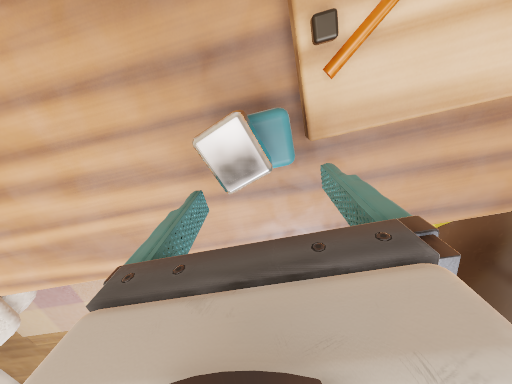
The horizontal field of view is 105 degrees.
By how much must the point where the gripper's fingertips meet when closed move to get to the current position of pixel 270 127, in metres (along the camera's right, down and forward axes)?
(0.007, -0.050, -0.024)

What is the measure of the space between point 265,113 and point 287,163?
1.81 inches

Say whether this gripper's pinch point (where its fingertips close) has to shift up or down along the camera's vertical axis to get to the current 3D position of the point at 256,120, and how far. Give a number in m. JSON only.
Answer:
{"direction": "up", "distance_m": 0.055}

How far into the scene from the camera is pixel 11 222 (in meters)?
0.248

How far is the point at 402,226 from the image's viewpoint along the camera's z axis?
0.066 metres

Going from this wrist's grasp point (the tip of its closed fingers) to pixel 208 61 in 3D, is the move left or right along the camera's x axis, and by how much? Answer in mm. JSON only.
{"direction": "left", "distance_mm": 47}

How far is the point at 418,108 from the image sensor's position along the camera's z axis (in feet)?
0.539

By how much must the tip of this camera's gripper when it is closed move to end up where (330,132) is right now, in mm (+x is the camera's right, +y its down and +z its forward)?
(60, -50, -12)

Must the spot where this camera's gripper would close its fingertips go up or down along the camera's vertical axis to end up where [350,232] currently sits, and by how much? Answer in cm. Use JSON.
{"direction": "down", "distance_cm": 1.7}

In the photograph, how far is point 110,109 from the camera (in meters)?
0.191

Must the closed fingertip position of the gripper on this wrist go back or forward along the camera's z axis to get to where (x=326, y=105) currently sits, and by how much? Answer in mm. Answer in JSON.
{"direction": "back", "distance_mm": 20}

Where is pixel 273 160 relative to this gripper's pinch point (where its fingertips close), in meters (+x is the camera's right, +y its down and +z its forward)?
(0.010, -0.025, -0.013)

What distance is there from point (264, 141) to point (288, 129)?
22 mm

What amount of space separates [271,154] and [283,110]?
1.43 inches

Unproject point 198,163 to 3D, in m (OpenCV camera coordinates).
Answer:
(-0.061, -0.030, 0.210)

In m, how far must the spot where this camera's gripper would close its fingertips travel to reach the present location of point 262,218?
0.061

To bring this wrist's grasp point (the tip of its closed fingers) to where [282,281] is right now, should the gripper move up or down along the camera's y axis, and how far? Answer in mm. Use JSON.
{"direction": "down", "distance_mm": 29}

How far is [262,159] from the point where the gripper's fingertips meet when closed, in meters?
0.051

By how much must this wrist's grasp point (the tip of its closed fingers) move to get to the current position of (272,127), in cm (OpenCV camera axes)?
(0.8, -5.0, -2.4)

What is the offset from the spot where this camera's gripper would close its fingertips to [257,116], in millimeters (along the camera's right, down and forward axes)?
(-4, -59, -25)
